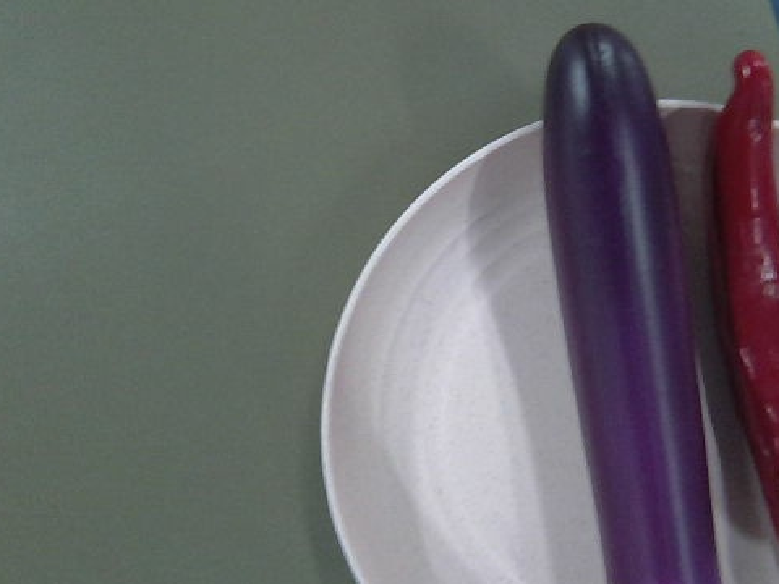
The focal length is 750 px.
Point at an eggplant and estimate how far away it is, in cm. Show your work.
Pixel: (612, 209)
Edge pixels: (570, 368), (695, 351)
Size in the image = √((695 − 570)² + (368 − 351)²) = 126 px
Actual size ≈ 3.8 cm
Depth = focal length × actual size / size in the image = 750 × 3.8 / 126 = 22.6 cm
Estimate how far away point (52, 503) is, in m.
0.275
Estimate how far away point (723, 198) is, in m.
0.248
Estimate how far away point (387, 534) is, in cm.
25.4
